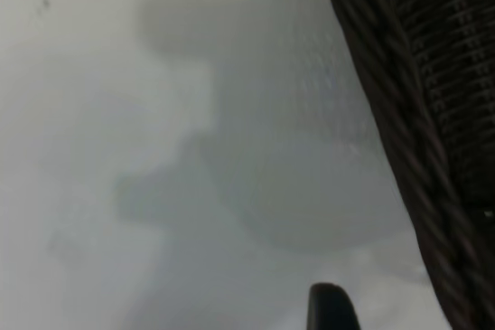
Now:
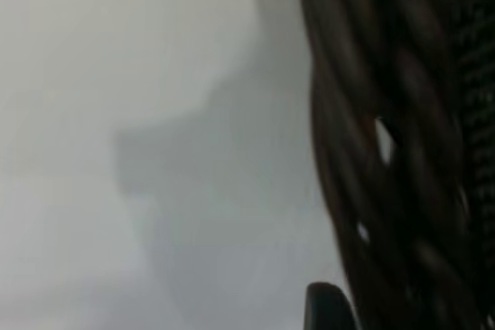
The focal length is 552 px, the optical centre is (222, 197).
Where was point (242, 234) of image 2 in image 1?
[312, 130]
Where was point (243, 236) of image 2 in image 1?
[313, 131]
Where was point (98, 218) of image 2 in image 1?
[206, 123]
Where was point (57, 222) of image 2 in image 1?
[177, 128]
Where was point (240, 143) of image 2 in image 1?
[310, 59]
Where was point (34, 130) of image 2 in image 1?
[165, 57]
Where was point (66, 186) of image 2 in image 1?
[185, 99]
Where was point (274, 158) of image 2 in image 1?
[334, 69]
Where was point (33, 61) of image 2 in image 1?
[169, 7]
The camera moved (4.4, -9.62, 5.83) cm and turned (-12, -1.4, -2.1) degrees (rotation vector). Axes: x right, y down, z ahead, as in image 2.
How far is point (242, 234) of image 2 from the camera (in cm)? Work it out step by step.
In image 1: (312, 130)
Lens distortion: small
With the camera's turn undone = (312, 130) rotated by (12, 1.4, 2.1) degrees = (335, 11)
Shift in y = 11 − 234 = -223 px
Pixels from centre = 11 − 197 = -186 px
Depth = (focal length × move down − pixels from centre × move ahead) / shift = (552 × (-9.62) − (-186) × 5.83) / (-223) = (-5310.24 − (-1084.38)) / (-223) = -4225.86 / (-223) = 19.0 cm
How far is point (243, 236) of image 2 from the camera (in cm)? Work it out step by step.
In image 1: (313, 131)
Lens distortion: small
With the camera's turn undone = (313, 131) rotated by (12, 1.4, 2.1) degrees = (336, 12)
Shift in y = 12 − 236 = -224 px
Pixels from centre = 12 − 197 = -185 px
Depth = (focal length × move down − pixels from centre × move ahead) / shift = (552 × (-9.62) − (-185) × 5.83) / (-224) = (-5310.24 − (-1078.55)) / (-224) = -4231.69 / (-224) = 18.9 cm
